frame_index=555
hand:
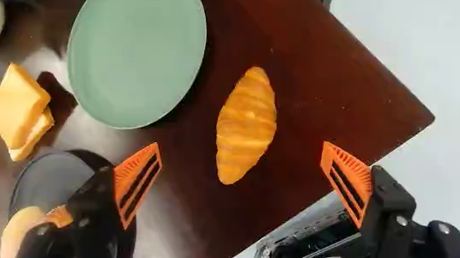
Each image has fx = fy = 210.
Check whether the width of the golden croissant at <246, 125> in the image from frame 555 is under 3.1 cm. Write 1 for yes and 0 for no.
0
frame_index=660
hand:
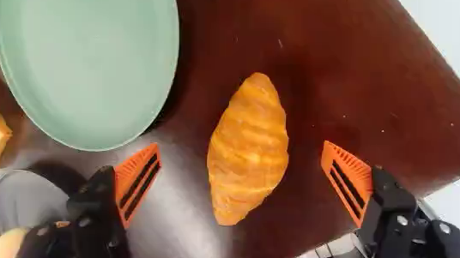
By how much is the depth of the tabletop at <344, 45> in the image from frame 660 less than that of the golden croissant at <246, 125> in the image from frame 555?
5.9 cm.
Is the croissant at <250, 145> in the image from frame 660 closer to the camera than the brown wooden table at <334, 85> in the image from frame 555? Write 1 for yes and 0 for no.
1
